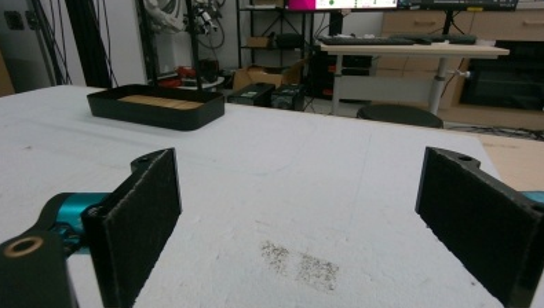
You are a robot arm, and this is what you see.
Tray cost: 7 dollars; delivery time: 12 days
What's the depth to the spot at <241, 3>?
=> 3.21 metres
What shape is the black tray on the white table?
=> It is a shallow rectangle with rounded corners.
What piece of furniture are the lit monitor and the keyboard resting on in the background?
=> A desk
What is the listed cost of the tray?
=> 7 dollars
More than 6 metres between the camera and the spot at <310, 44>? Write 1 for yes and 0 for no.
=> 0
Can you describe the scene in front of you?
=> You are looking across a white tabletop with dark smudges on it, with your two black gripper fingers in the foreground. A black tray sits toward the far left of the table. Behind it is a cluttered room with a desk, a lit monitor, a round dark stool, shelving and cabinets.
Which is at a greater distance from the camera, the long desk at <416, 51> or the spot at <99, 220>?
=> the long desk at <416, 51>
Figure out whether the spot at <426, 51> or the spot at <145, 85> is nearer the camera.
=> the spot at <145, 85>
